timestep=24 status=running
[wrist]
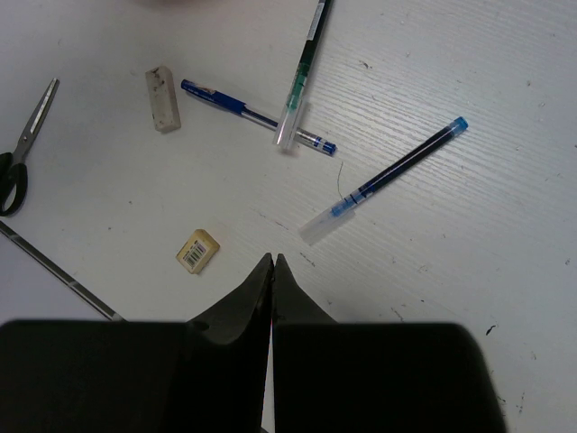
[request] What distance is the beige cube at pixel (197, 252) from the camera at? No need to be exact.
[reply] Its depth is about 29 cm.
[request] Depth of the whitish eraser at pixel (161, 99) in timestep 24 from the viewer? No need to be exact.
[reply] 31 cm, roughly.
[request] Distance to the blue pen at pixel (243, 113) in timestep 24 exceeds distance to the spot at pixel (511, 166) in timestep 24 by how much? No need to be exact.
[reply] 6 cm behind.
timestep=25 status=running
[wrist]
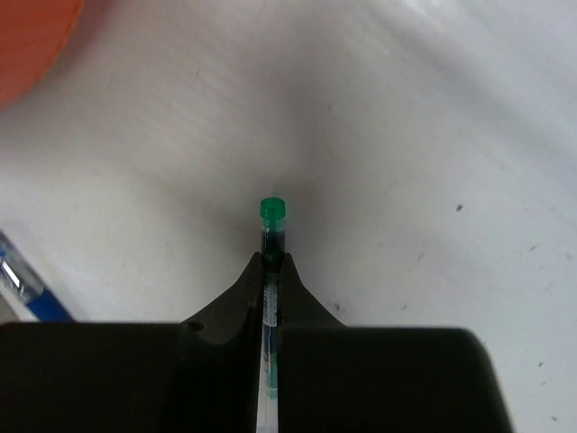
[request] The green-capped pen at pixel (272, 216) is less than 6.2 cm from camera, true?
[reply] No.
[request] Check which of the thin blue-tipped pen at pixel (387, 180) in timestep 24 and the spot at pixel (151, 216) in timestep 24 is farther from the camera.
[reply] Looks like the spot at pixel (151, 216) in timestep 24.
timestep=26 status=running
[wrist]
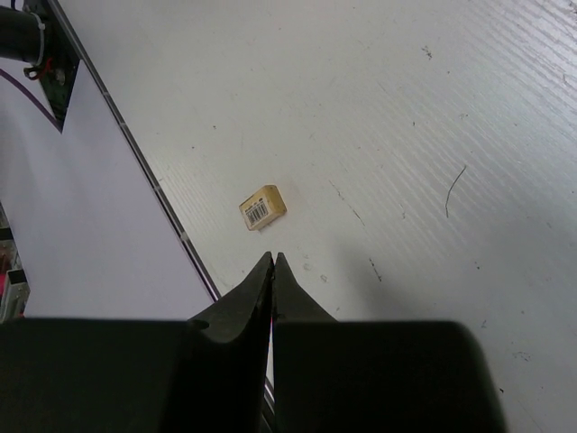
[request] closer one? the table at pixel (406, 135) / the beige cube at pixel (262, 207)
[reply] Pretty sure it's the table.
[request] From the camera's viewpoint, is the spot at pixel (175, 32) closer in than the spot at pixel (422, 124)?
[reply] No.
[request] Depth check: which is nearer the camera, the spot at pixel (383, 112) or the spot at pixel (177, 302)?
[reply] The spot at pixel (383, 112) is in front.
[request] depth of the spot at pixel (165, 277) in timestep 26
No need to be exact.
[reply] It's 37 cm away.
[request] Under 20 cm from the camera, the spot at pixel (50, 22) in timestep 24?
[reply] No.
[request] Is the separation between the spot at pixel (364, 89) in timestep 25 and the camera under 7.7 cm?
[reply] No.
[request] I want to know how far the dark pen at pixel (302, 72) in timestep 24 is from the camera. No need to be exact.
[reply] About 27 cm from the camera.
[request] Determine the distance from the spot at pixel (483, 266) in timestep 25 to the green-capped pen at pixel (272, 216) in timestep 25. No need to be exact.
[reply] Straight line: 9 cm.
